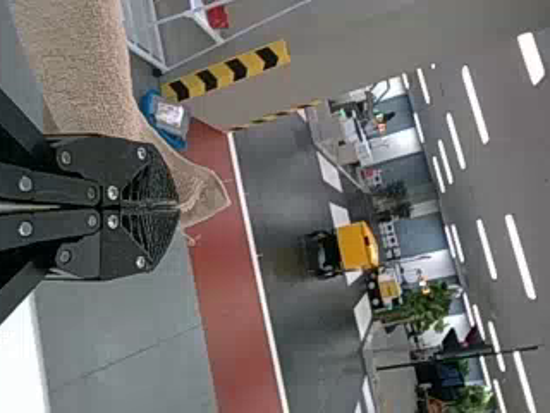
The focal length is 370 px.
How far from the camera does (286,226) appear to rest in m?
3.94

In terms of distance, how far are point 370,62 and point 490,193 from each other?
487.8 centimetres

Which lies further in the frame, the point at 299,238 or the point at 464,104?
the point at 464,104

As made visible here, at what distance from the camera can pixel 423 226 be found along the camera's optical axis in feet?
45.22

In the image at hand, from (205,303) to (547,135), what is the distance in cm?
348.5

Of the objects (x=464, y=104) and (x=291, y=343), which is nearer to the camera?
(x=291, y=343)

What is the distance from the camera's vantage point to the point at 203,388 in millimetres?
1928

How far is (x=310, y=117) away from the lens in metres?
6.63

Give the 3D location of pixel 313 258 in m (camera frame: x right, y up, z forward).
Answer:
(0.488, -0.651, 4.630)

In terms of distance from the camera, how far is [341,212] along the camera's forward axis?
293.34 inches

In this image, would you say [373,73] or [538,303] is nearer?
[373,73]

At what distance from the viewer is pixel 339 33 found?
1915mm

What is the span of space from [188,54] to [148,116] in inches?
18.70

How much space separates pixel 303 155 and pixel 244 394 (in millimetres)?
3862

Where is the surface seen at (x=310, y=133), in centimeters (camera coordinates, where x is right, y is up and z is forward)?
(63.0, 128.8, 654.7)

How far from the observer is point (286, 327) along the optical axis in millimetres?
3228

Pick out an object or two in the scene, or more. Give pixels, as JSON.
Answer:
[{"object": "towel", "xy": [91, 69]}]

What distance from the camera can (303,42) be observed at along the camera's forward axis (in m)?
1.98
